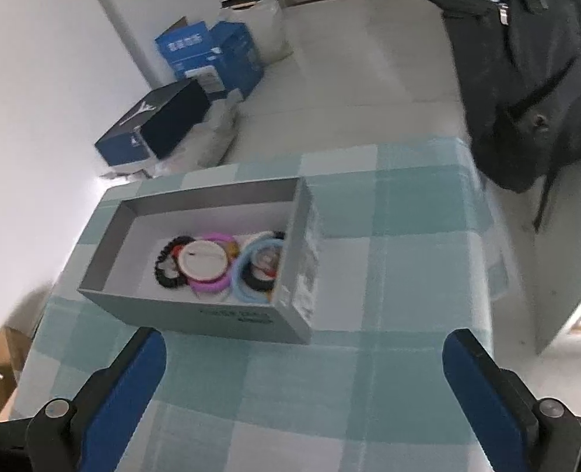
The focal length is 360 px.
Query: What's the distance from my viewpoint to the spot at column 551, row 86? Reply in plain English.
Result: The distance from the camera to the spot at column 551, row 86 is 10.7 in.
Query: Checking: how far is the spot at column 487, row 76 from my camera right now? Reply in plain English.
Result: The distance from the camera to the spot at column 487, row 76 comes out to 13.1 in.
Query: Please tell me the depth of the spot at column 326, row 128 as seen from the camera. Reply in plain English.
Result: The image puts the spot at column 326, row 128 at a depth of 43.4 in.
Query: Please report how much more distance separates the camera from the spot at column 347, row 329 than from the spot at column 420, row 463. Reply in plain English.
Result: With the spot at column 420, row 463 set to zero depth, the spot at column 347, row 329 sits at 2.7 in.
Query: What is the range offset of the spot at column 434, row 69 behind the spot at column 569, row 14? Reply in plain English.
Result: The difference in camera distance, the spot at column 434, row 69 minus the spot at column 569, row 14, is 36.5 in.
